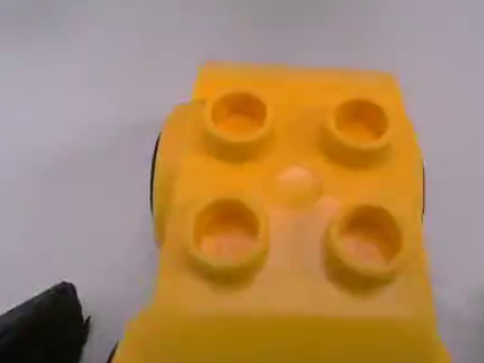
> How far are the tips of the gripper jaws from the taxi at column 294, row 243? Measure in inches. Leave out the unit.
1.4
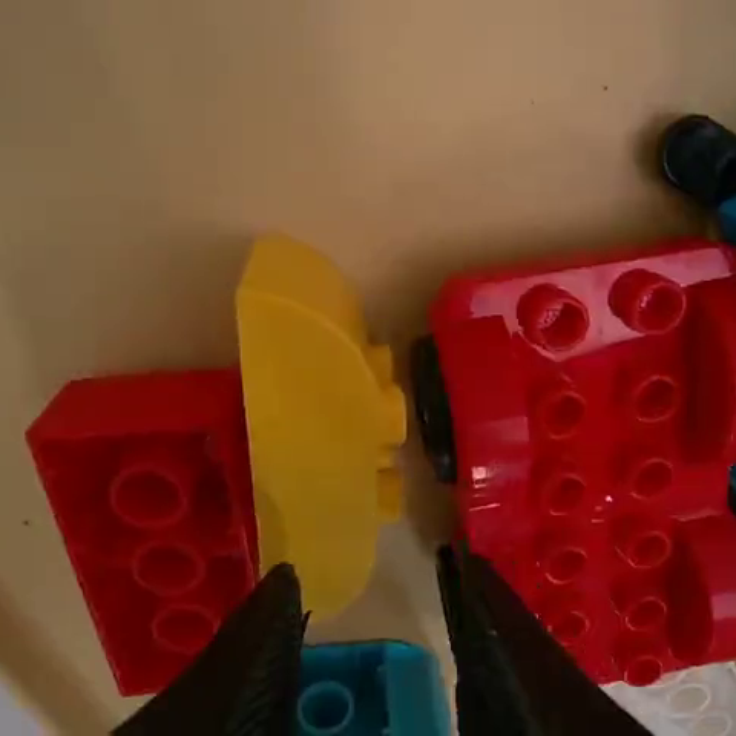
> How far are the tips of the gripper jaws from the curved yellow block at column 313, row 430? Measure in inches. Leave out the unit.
1.1
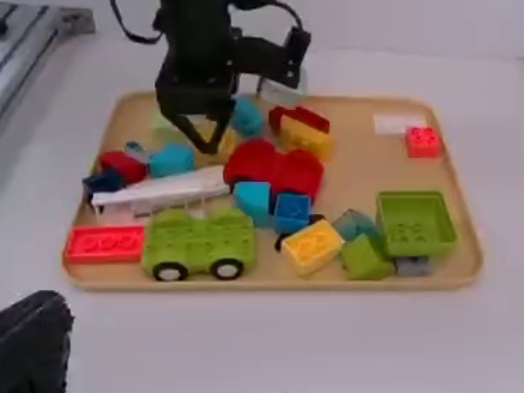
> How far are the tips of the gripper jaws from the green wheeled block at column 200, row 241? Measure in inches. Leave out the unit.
16.2
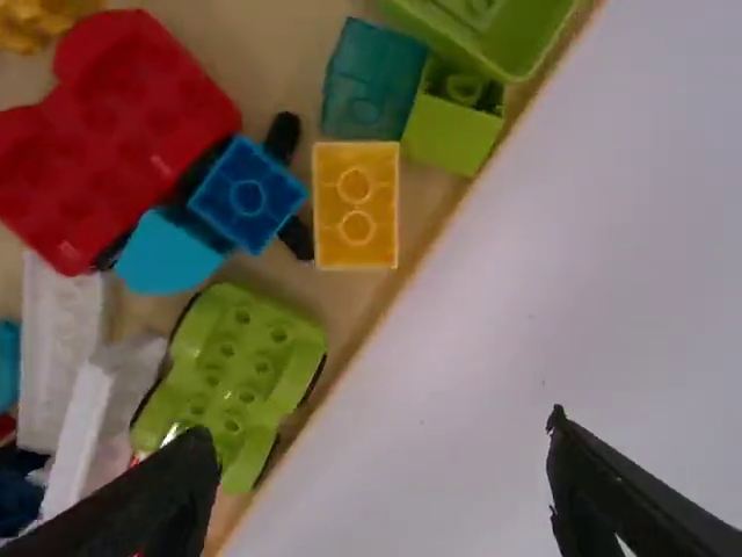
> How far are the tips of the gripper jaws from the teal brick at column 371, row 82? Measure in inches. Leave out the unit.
5.2
